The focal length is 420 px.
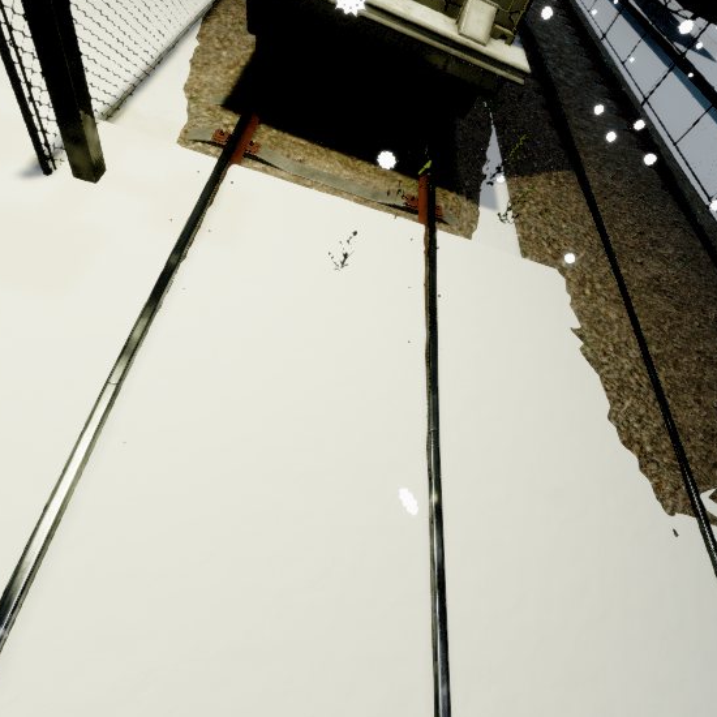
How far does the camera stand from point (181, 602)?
2.20m

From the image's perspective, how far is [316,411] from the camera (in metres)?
2.93

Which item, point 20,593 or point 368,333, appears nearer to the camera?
point 20,593

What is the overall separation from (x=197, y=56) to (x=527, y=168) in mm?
4576

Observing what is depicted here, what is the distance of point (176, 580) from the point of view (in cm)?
224

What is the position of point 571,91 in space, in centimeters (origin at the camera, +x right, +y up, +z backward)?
(437, 546, -808)

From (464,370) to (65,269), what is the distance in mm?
3048

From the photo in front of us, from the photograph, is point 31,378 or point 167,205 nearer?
point 31,378

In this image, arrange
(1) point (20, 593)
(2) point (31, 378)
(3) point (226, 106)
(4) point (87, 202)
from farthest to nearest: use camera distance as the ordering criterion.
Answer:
1. (3) point (226, 106)
2. (4) point (87, 202)
3. (2) point (31, 378)
4. (1) point (20, 593)

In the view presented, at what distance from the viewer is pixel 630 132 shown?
25.6 ft

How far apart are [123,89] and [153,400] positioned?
12.1 ft

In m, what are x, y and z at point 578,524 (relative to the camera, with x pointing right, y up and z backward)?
(1.62, -1.22, -3.06)

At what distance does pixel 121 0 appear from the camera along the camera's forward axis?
17.0 ft

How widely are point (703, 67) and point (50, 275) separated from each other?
20366mm

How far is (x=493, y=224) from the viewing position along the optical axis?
5.02 metres

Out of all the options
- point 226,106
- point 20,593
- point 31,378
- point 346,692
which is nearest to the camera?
point 20,593

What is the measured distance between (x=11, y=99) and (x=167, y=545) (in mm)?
3972

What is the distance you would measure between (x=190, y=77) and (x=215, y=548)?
5.05 m

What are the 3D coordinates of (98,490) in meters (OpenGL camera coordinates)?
(-1.39, -0.70, -2.34)

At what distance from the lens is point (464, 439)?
10.3ft

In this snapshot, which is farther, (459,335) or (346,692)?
(459,335)

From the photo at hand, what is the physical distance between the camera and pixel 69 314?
2.79 metres

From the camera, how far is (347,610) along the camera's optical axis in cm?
238
